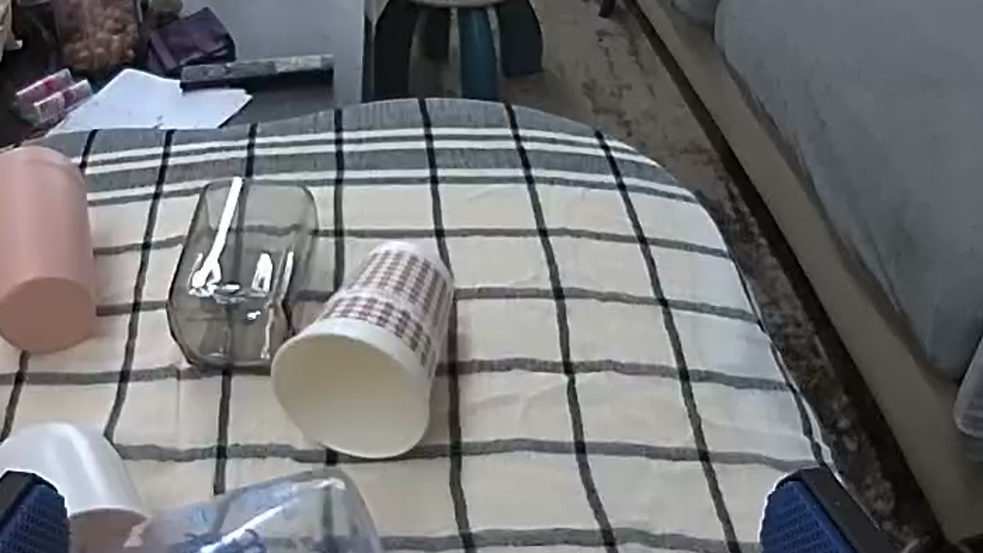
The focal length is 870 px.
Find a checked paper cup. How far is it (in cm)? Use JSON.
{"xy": [368, 345], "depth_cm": 36.0}
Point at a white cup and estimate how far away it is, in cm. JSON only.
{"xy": [73, 472], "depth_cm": 31.4}
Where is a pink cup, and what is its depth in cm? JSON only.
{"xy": [38, 254], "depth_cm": 42.5}
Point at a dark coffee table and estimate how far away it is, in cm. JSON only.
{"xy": [309, 14], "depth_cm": 99.9}
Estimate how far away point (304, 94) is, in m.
0.834
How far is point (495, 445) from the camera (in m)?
0.397
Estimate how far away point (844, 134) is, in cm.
82.9
